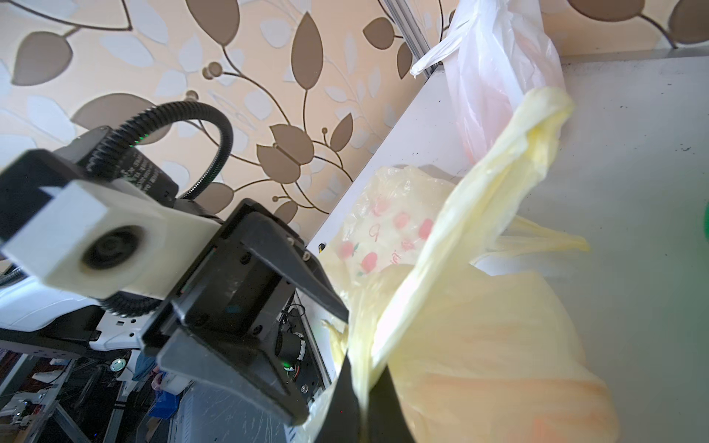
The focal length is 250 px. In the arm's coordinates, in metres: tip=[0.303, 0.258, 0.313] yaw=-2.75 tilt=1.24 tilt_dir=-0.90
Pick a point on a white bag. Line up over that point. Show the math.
White bag: pixel (496, 51)
Where the gripper would land: (531, 409)
Error right in the image ≈ 0.121 m, ignoring height (the point only appears left of the landing spot because of the viewpoint)
Error up in the image ≈ 0.340 m
Image right, in the arm's axes = (cos(yaw), sin(yaw)) = (cos(-2.75), sin(-2.75)) = (-0.924, -0.382)
Image up, in the arm's axes = (-sin(yaw), cos(yaw)) = (0.382, -0.924)
Move = error right × image right + error up × image up = 0.121 × (-0.924, -0.382) + 0.340 × (0.382, -0.924) = (0.018, -0.360) m
New position = tip + move = (0.303, 0.258) + (0.018, -0.360) = (0.321, -0.102) m
Distance to move = √(0.018² + (-0.360)²) = 0.360 m
Lined up before the move (within 0.02 m)? 0.360 ≥ 0.02, so no
